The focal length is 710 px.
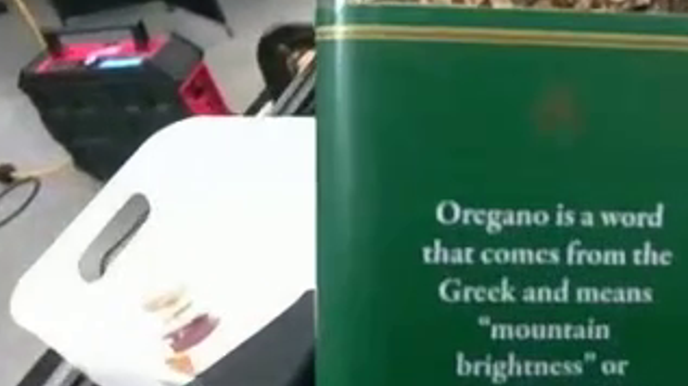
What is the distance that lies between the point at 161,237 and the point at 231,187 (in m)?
0.044

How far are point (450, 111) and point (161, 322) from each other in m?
0.280

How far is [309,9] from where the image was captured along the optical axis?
8.887 ft

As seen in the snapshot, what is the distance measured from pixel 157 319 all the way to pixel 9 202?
2187 millimetres

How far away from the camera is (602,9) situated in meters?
0.061

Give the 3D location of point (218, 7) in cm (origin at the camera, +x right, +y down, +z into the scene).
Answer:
(-47.5, -71.5, 278.5)

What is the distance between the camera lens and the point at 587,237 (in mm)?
63

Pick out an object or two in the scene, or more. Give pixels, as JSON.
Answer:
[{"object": "glass oregano jar", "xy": [548, 235]}]

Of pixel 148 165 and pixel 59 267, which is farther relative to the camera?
pixel 148 165

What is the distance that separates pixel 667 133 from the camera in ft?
0.202

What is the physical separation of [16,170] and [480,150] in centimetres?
260.6

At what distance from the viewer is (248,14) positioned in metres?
2.856

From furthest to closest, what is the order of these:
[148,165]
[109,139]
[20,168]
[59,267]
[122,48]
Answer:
1. [20,168]
2. [109,139]
3. [122,48]
4. [148,165]
5. [59,267]

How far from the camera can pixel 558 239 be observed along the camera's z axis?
63 millimetres

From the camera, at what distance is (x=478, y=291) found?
0.064m

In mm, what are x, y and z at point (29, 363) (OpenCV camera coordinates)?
(-726, 398, 1720)

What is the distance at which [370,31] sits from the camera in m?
0.064

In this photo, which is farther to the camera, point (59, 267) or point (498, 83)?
point (59, 267)
